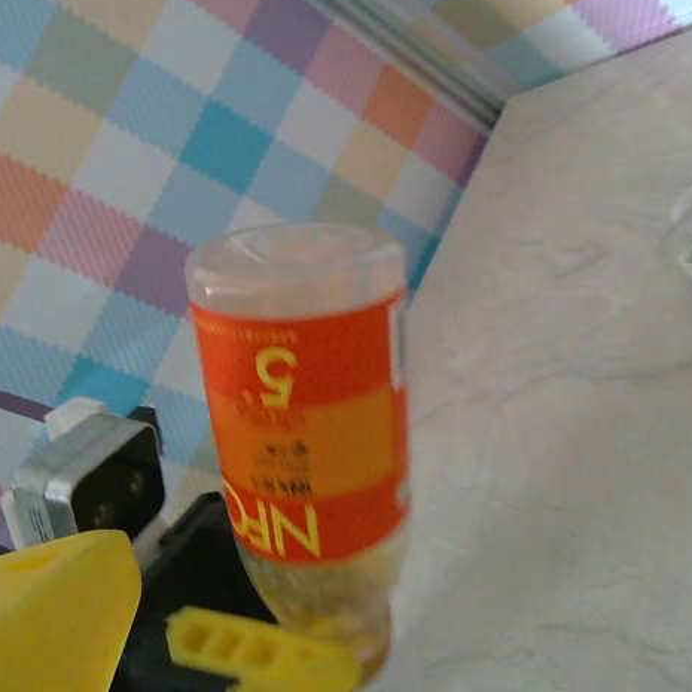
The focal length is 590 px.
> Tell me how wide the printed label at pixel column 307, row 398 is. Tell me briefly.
Somewhere near 5.1 centimetres.
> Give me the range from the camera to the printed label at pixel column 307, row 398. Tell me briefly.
Somewhere near 14.2 centimetres.
